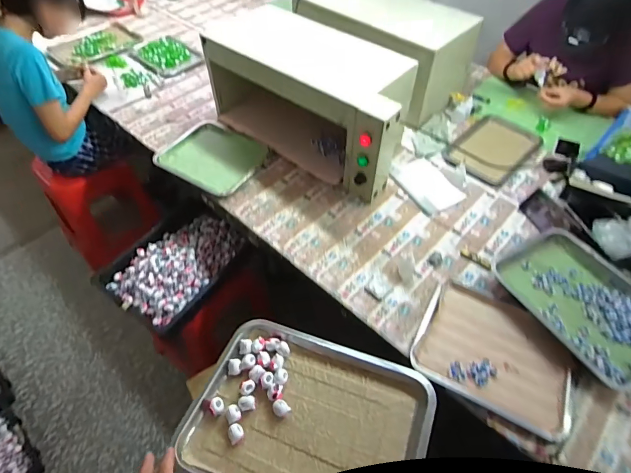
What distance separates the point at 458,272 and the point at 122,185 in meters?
1.261

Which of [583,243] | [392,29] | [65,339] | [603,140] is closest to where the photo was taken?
[583,243]

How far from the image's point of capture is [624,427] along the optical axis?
68.9 centimetres

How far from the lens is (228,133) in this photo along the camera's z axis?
3.979ft

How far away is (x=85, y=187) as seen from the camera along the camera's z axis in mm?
1431

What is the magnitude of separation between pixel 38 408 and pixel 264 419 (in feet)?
3.896

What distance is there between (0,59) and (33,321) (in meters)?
0.984

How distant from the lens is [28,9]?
44.07 inches

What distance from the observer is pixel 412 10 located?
1.261 m

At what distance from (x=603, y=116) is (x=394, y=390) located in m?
1.002

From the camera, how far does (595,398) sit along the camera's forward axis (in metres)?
0.713

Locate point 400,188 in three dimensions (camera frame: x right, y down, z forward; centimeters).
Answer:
(23.9, -13.7, 109.1)

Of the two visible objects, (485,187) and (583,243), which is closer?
(583,243)

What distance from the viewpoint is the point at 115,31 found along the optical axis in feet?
5.222

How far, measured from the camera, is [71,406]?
1.342 metres

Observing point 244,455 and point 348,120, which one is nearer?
point 244,455

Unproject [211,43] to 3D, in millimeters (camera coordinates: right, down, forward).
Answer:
(-299, -553, 1110)

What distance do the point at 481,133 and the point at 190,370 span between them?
1229mm

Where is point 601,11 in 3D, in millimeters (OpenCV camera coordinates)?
(707, -556, 956)

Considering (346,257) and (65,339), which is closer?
(346,257)

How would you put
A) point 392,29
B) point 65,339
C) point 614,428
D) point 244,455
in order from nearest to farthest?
point 244,455 → point 614,428 → point 392,29 → point 65,339

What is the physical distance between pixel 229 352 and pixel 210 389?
0.064 metres

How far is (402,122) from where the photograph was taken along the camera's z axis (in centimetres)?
113.7
